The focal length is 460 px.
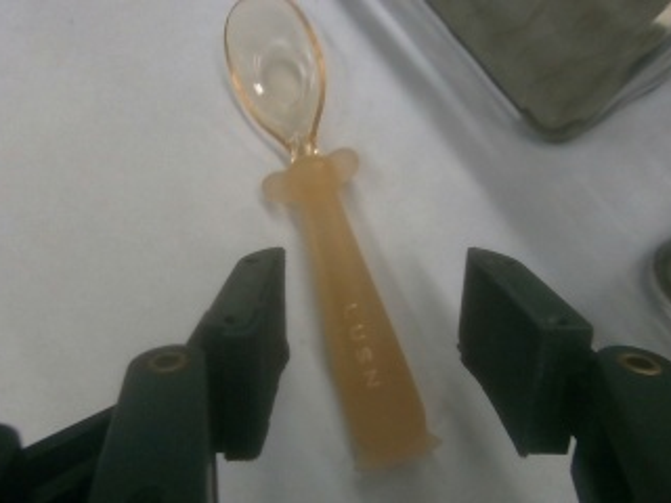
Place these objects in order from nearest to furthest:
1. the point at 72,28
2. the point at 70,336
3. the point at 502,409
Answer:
the point at 502,409 < the point at 70,336 < the point at 72,28

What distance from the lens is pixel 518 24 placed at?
0.374 ft

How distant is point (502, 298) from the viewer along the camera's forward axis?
8.0 cm

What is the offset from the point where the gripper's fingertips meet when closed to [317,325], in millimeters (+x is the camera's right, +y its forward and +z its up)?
(-13, 11, -12)

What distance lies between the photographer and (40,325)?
12.7 centimetres

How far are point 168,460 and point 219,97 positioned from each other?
118mm

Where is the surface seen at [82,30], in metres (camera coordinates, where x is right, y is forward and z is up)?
(-0.084, 0.149, 0.073)

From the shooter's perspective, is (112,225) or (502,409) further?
(112,225)

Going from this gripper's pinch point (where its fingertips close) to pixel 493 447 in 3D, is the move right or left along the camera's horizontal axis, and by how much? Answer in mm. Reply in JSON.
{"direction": "right", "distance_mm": 32}

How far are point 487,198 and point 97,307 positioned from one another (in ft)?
0.377

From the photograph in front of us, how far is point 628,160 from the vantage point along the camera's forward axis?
0.432 ft

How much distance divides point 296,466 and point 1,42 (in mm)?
164

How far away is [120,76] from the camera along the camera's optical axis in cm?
14.5

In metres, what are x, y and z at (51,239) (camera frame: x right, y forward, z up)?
(-0.084, 0.132, 0.003)

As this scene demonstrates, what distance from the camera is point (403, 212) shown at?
0.131 metres

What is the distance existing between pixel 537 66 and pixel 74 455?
0.420 ft

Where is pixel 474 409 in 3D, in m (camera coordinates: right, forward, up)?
(0.036, 0.117, -0.041)

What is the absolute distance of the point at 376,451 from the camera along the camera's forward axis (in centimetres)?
10.8

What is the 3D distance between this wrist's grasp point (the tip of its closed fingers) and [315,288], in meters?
0.019

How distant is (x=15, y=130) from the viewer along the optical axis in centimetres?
14.2

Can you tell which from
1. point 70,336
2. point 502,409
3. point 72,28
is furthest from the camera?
point 72,28

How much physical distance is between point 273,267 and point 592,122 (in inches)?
3.89

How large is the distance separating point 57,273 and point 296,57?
0.097 metres

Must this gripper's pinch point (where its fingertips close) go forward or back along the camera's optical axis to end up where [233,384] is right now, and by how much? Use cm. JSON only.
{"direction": "back", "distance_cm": 4.1}

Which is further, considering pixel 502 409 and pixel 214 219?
pixel 214 219

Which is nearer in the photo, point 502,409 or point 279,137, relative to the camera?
point 502,409

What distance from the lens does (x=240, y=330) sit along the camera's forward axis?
70 millimetres
